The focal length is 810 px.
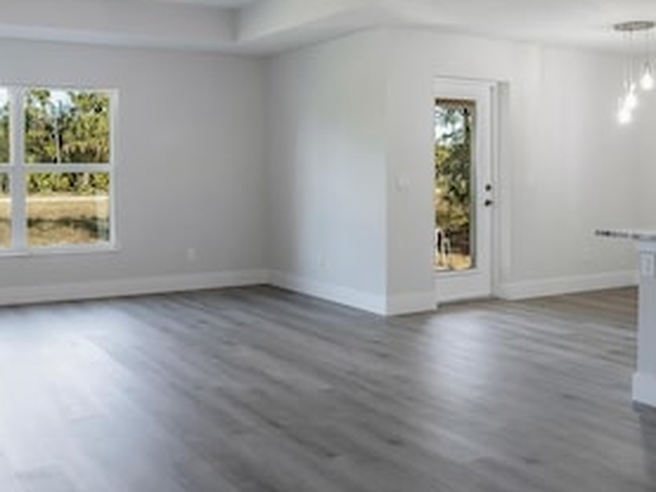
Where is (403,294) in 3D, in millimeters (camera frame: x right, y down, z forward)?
(624, 384, 6881)

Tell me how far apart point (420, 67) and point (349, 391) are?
126 inches

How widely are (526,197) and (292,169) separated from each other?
225cm

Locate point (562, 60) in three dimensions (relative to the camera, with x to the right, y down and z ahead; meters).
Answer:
(2.27, -1.81, 7.78)

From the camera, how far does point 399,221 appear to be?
679cm

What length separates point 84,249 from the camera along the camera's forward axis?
24.9ft

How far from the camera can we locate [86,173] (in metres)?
7.60

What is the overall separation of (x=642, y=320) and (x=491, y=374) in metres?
0.95

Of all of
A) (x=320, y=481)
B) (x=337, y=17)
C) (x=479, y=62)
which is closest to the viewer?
(x=320, y=481)

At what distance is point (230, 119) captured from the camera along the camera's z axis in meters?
8.19

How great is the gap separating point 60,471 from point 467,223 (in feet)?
16.2

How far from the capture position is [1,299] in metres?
7.20

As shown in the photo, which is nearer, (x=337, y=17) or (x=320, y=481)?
(x=320, y=481)

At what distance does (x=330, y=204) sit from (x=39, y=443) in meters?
4.06

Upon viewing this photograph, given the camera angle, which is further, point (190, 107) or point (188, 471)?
point (190, 107)

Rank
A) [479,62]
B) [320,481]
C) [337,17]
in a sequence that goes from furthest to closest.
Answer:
[479,62] > [337,17] > [320,481]

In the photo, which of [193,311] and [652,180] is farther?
[652,180]

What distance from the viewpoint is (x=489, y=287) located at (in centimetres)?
771

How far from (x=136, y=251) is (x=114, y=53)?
192cm

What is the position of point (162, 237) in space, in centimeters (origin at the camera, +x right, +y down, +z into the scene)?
(-164, -10, 796)

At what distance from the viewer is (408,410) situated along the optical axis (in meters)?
4.33

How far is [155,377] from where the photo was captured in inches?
193

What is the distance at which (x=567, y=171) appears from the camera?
7939 millimetres
